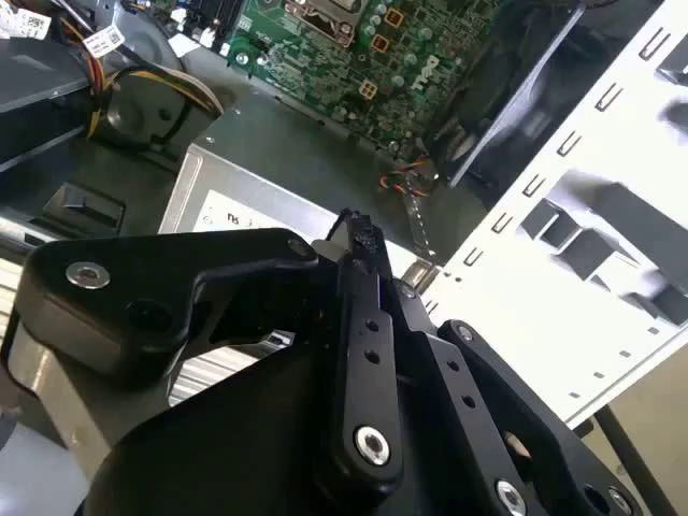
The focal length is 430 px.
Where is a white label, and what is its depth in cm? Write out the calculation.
Location: (105, 40)
Endpoints: (88, 51), (119, 32)
Span in the image = sqrt((119 - 88)^2 + (51 - 32)^2) = 36 px
Physical span: about 2.4 cm
Distance = focal length * physical span / span in the image = 430 * 2.4 / 36 = 28.7 cm
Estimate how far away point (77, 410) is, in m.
0.063
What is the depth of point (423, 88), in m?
0.321
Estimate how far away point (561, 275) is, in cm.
42.5
